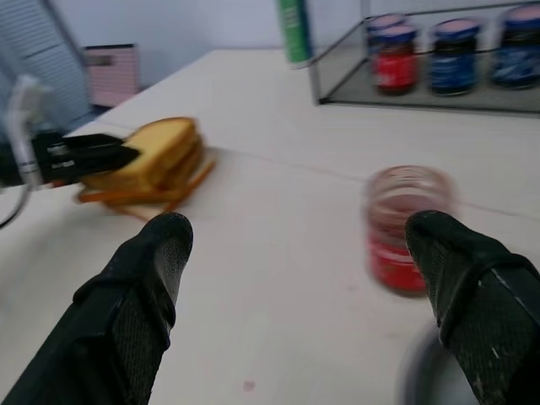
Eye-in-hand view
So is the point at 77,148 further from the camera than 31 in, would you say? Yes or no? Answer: No.
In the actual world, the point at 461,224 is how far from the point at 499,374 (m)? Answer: Looks like 0.036 m.
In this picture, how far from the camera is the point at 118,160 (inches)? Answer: Its depth is about 14.8 in.
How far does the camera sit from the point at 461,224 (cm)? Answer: Close to 8.6 cm.
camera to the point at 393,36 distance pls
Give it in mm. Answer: It's about 428 mm away.
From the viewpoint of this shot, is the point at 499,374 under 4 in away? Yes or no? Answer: Yes.
